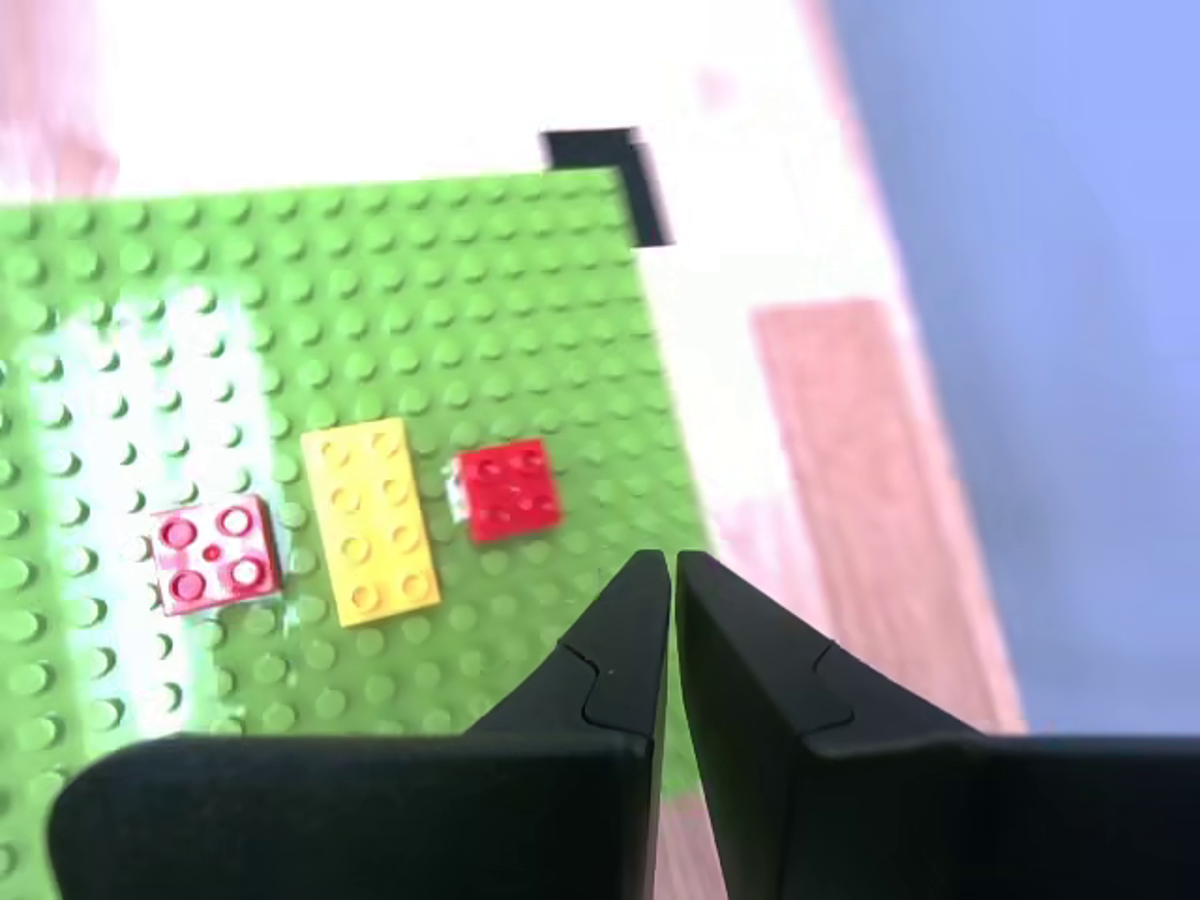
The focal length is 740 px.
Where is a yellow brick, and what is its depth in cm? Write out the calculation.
Position in the image: (360, 469)
Edges: (350, 425), (391, 614)
Size in the image = sqrt((391 - 350)^2 + (614 - 425)^2) = 193 px
Actual size: about 6.5 cm
Distance = focal length * actual size / size in the image = 740 * 6.5 / 193 = 24.9 cm
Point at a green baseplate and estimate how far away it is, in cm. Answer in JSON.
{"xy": [184, 332], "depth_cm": 25.3}
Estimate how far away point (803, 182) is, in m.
0.354
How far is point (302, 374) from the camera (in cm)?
26.1
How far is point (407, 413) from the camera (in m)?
0.272
